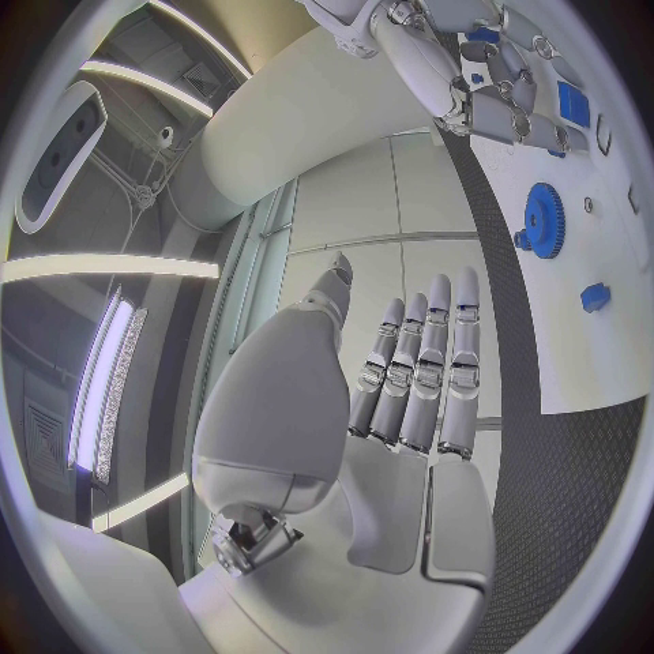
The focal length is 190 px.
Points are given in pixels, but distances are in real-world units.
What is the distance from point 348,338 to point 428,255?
0.591 metres

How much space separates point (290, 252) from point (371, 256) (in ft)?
2.072

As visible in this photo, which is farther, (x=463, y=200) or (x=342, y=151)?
(x=342, y=151)

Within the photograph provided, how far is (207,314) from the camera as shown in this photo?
4.756 ft

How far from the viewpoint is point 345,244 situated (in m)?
1.153

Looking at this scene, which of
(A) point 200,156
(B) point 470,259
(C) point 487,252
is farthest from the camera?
(A) point 200,156

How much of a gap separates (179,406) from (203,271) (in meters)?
1.084

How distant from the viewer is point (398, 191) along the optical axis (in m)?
1.051

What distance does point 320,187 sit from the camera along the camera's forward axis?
1.377 meters

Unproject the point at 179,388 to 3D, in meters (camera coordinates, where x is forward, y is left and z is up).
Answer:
(1.404, 1.459, -0.467)

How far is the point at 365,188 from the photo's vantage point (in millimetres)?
1173

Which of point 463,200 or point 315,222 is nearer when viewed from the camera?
point 463,200

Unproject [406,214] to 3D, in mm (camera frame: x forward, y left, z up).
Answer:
(1000, -475, 566)

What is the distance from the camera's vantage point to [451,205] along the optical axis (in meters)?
0.879

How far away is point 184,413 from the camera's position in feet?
4.222

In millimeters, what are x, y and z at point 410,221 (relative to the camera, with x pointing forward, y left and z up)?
(981, -489, 521)

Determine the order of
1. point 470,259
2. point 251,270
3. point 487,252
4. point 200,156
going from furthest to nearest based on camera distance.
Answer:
point 251,270 > point 200,156 > point 470,259 > point 487,252

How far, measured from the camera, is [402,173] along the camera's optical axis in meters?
1.062

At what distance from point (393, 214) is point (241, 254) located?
1487 millimetres

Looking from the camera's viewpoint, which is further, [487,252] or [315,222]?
[315,222]

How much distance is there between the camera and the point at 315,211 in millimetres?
1340

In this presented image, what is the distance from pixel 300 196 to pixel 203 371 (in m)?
1.511

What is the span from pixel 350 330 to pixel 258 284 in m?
1.255
